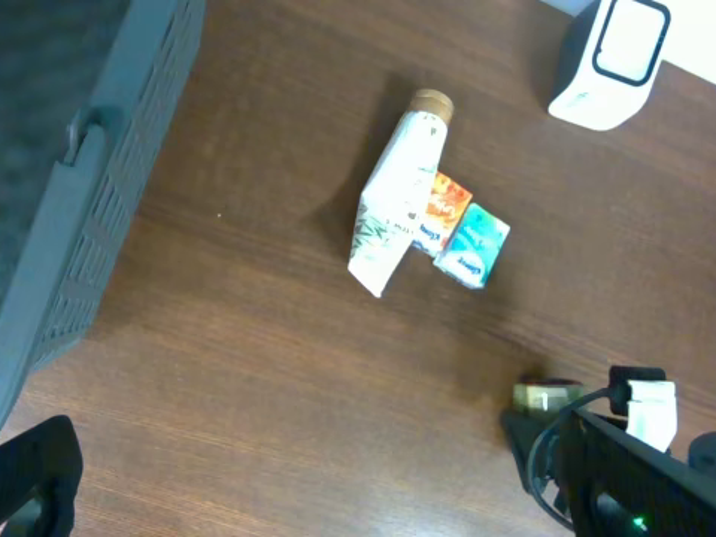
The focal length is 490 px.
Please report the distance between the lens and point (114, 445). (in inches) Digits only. 16.1
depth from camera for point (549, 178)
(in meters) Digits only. 0.576
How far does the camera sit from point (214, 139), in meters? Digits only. 0.471
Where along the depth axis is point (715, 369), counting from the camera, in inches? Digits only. 23.7
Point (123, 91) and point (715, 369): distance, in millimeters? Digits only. 688
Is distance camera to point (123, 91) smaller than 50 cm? yes
